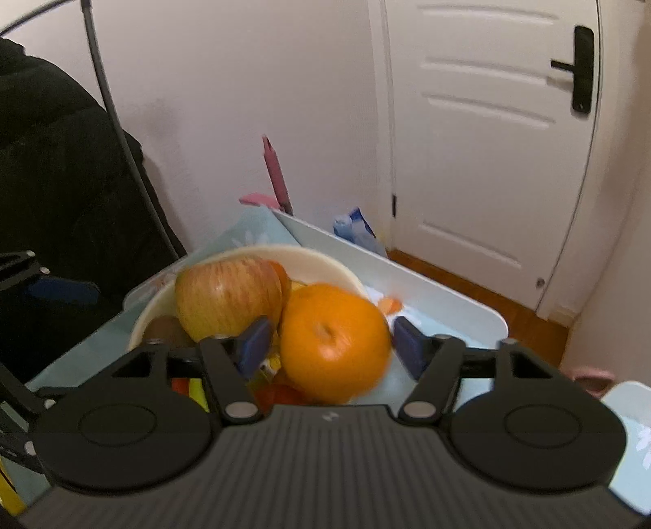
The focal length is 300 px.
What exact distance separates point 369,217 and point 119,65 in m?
1.134

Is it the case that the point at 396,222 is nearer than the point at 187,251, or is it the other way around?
the point at 187,251

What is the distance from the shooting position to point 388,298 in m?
0.255

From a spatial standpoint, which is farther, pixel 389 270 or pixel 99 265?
pixel 99 265

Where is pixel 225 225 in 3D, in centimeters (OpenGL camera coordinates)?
(-29.5, 7.0, -82.5)

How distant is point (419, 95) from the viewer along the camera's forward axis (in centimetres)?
96.5

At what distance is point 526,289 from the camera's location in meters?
1.039

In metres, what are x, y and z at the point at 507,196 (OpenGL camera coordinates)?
(0.630, 0.188, -0.925)

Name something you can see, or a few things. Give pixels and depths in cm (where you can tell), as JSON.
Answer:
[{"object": "white tray", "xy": [427, 289], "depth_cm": 22.5}, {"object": "black chair", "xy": [61, 195]}]

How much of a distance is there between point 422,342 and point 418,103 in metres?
1.093

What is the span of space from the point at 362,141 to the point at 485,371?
1133mm

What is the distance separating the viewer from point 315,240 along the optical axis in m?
0.295

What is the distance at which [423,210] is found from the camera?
4.072ft

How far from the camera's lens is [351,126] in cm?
104.6

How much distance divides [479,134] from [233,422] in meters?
1.075

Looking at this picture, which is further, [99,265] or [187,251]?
[187,251]

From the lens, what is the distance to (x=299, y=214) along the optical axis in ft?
3.385

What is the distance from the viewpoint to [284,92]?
2.595 feet
